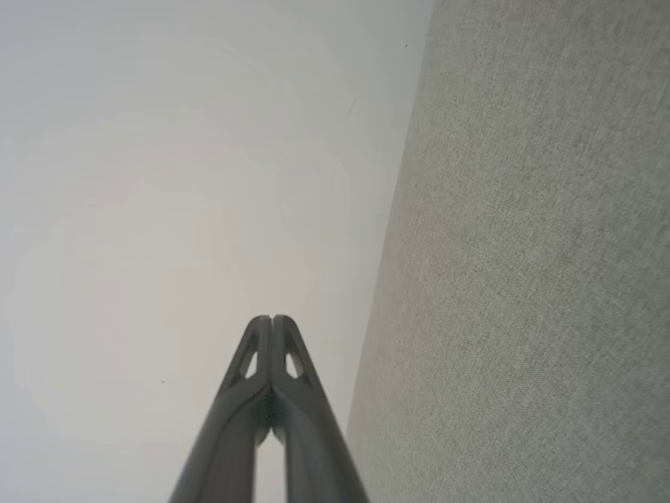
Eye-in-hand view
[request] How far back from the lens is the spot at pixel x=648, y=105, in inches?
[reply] around 5.7in
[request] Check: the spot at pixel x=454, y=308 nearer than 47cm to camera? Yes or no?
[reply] yes
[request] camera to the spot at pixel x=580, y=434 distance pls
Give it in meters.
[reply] around 0.166m
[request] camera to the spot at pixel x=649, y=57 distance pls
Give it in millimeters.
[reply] around 143mm
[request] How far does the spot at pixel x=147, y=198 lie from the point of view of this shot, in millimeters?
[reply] around 505mm
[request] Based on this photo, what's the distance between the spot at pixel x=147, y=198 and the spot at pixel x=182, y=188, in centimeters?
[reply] around 5.1cm
